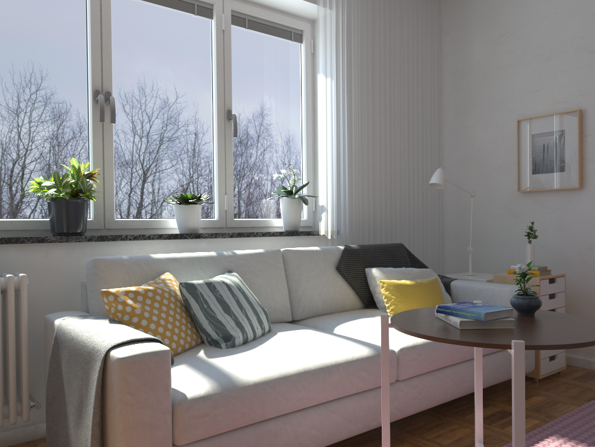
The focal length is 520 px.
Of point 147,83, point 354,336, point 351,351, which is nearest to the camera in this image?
point 351,351

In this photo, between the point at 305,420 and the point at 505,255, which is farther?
the point at 505,255

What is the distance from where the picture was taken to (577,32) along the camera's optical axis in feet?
11.3

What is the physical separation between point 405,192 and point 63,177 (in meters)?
2.42

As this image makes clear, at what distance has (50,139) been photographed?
2.67 m

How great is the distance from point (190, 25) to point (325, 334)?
205 centimetres

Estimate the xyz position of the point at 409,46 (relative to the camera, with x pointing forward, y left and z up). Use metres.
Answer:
(3.94, -0.86, 1.42)

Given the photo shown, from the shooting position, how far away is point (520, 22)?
3.76 m

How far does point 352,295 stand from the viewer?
3.08m

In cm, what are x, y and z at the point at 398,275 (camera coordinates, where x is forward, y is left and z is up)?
(312, -61, -26)

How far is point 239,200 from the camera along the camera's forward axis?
3378mm

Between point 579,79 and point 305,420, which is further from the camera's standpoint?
point 579,79

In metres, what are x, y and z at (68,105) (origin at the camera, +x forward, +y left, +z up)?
(2.72, 1.21, 0.67)

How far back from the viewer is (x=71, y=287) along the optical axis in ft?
8.17

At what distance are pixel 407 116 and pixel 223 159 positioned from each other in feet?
4.95

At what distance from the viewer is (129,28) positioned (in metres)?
2.92

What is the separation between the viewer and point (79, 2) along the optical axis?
2.75 metres

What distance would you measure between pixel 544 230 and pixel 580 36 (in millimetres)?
1314

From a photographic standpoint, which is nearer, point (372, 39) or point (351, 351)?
point (351, 351)

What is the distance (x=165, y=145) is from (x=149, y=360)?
1789mm

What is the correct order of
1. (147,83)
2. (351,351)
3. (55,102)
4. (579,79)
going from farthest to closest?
1. (579,79)
2. (147,83)
3. (55,102)
4. (351,351)

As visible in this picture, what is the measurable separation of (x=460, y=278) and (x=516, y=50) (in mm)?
1738

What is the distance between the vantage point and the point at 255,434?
5.86 feet
